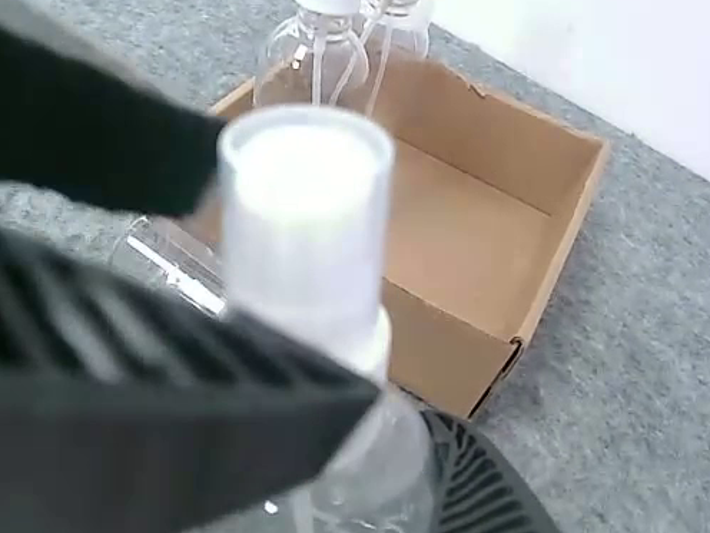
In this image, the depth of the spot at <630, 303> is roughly 0.328 meters.
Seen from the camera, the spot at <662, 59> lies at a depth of 0.414 meters.
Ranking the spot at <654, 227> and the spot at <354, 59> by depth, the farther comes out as the spot at <654, 227>.
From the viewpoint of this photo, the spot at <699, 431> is 0.285 meters away.
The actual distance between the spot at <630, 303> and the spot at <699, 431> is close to 0.070 meters.
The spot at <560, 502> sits 0.253 meters from the camera.
